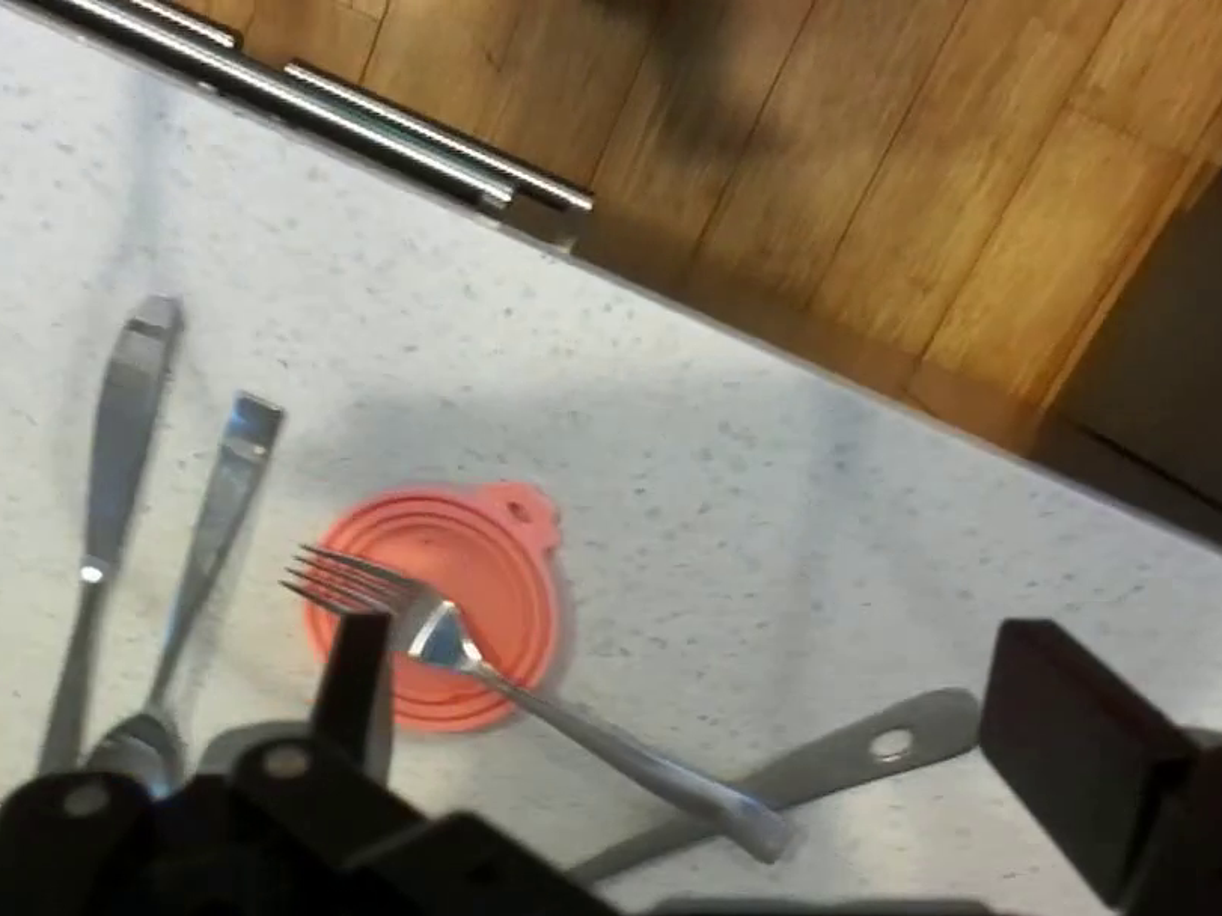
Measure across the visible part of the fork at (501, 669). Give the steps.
True span: about 20.2 cm
Opposite edges: (300, 553), (790, 835)
Apparent span = sqrt((790 - 300)^2 + (835 - 553)^2) = 565 px
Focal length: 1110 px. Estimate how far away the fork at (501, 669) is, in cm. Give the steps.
Distance from the camera = focal length * true span / apparent span = 1110 * 20.2 / 565 = 39.7 cm
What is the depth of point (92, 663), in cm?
42.6
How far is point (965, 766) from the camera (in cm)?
38.6
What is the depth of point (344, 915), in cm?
9.7
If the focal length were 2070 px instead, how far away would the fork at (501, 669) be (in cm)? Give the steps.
Distance from the camera = focal length * true span / apparent span = 2070 * 20.2 / 565 = 74.0 cm
